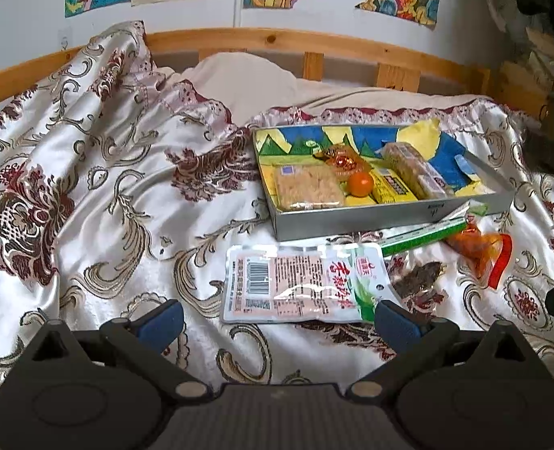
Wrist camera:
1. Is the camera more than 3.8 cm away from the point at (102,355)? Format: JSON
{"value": true}
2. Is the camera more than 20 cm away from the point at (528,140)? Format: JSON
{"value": true}
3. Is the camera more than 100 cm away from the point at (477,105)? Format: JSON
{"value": false}
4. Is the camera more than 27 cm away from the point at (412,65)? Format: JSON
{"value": true}
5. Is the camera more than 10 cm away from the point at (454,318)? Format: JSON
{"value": true}
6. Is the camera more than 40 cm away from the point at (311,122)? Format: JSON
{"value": true}
